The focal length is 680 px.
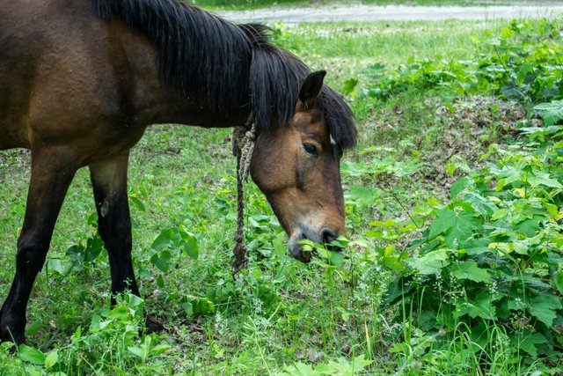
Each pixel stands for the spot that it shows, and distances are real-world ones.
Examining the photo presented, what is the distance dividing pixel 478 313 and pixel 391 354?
1.82 feet

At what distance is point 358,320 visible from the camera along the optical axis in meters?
3.70

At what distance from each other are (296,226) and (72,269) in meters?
1.54

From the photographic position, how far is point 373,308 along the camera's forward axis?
144 inches

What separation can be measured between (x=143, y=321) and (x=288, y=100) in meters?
1.45

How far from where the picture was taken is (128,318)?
11.5ft

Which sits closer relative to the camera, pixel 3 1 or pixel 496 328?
pixel 496 328

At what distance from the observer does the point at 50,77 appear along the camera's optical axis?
3.62 m

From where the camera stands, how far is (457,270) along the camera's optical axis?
3244 mm

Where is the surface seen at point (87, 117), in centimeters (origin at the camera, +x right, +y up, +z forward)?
(-103, 37, 362)

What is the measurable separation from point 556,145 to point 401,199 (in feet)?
4.40

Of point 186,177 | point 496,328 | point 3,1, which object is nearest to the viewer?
point 496,328

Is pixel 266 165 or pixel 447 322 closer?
pixel 447 322

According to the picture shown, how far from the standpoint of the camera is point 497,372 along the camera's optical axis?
3.09 metres

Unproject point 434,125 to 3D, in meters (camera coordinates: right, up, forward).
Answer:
(1.48, 0.60, 6.60)

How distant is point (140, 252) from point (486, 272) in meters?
2.59

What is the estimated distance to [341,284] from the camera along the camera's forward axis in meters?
4.25

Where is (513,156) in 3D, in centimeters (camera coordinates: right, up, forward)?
(136, 19, 399)

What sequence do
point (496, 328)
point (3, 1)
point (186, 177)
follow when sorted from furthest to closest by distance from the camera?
point (186, 177) > point (3, 1) > point (496, 328)

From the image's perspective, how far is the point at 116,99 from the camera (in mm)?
3686

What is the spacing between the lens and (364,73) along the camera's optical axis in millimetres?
8234

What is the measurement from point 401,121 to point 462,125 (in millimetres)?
628
